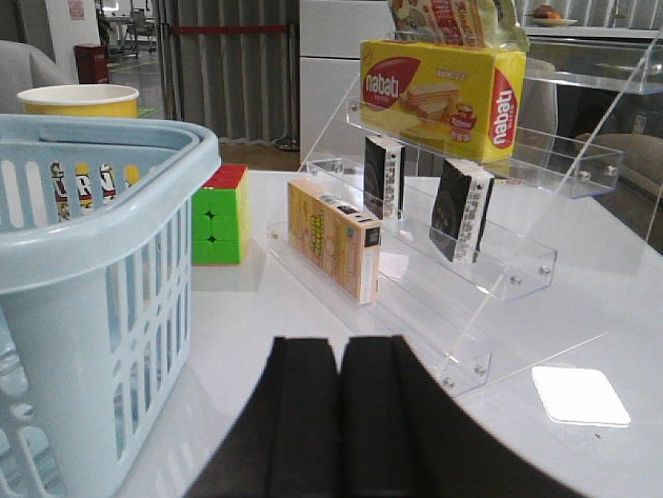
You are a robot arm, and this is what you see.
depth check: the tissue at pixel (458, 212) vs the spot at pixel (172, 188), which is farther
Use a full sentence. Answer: Of the tissue at pixel (458, 212) and the spot at pixel (172, 188), the camera is farther from the tissue at pixel (458, 212).
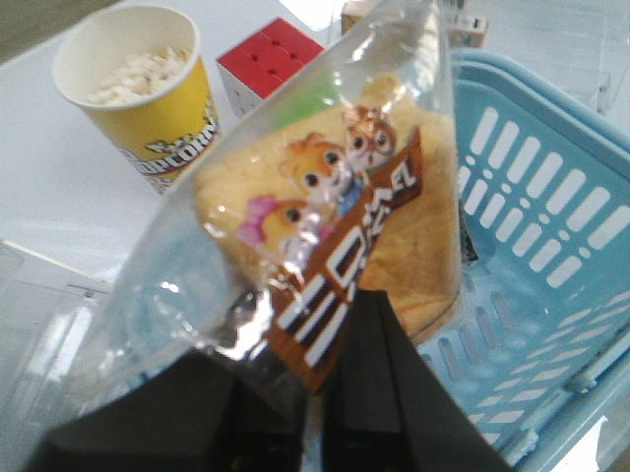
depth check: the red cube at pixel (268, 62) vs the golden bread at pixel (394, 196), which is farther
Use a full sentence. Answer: Of the red cube at pixel (268, 62) and the golden bread at pixel (394, 196), the camera is farther from the red cube.
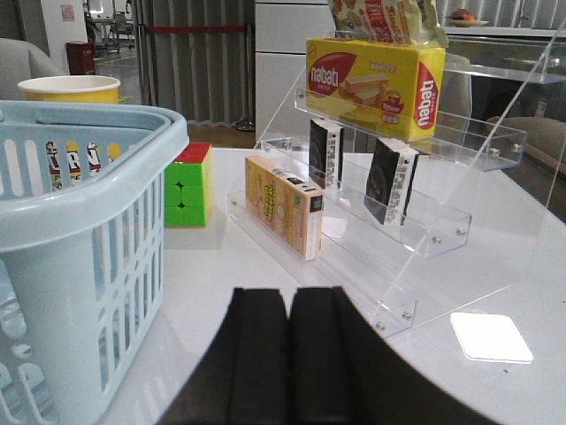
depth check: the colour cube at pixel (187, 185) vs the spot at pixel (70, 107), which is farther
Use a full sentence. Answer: Of the colour cube at pixel (187, 185) and the spot at pixel (70, 107), the camera is farther from the colour cube at pixel (187, 185).
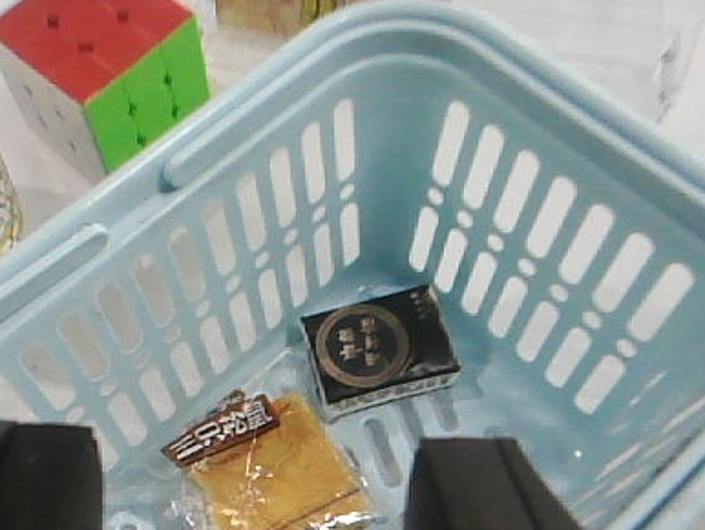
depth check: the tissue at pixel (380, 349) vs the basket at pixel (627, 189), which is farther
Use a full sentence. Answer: Of the tissue at pixel (380, 349) and the basket at pixel (627, 189), the camera is farther from the tissue.
